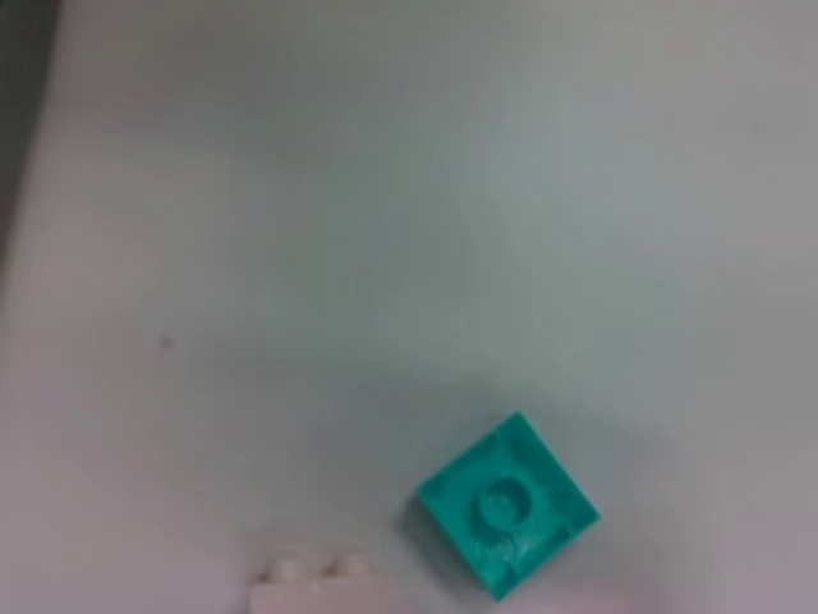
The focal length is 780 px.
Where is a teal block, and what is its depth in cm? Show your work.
Location: (504, 502)
Opposite edges: (466, 452), (548, 558)
Size in pixels = sqrt((548 - 466)**2 + (558 - 452)**2) = 134 px
Real size ~ 3.1 cm
Depth = focal length * real size / size in pixels = 780 * 3.1 / 134 = 18.0 cm
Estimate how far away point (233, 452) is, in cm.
19.6
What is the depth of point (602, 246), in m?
0.21
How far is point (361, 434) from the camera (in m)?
0.20
